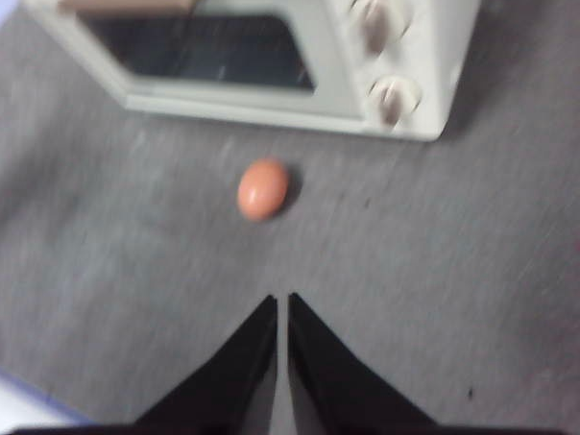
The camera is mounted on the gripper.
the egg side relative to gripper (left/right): Left
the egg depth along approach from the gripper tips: 0.25 m
